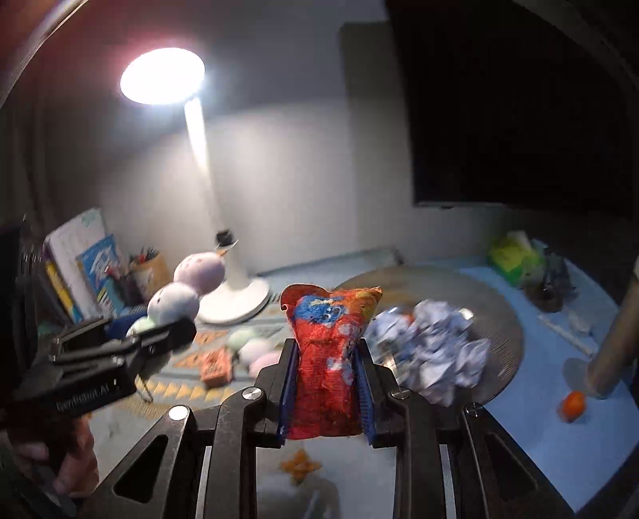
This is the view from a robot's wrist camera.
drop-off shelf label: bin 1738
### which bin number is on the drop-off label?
bin 1738

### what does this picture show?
a robot-style gripper holding a red packet above a messy table lit by a white desk lamp.

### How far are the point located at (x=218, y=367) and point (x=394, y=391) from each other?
12.2 inches

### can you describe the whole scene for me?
a black two-jaw gripper is holding a shiny red packet over a cluttered table. around it there are soft pastel balls, a round tray-like surface with crumpled paper on it, some books and a pen holder. a white desk lamp lights up the wall behind, and there's a dark screen at the upper right.

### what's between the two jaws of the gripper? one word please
packet

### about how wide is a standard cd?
a standard cd is about 12 cm across.

